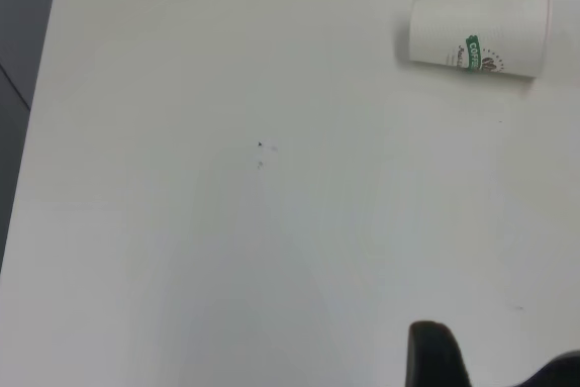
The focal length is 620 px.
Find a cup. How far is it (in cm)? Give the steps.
Location: (482, 28)
Edge pixels: (410, 28), (548, 28)
Size in pixels = 548 - 410 = 138 px
Real size: about 11.8 cm
Distance from the camera = focal length * real size / size in pixels = 620 * 11.8 / 138 = 53.0 cm
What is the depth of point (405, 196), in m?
0.539
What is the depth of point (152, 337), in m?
0.484
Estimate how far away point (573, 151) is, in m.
0.558
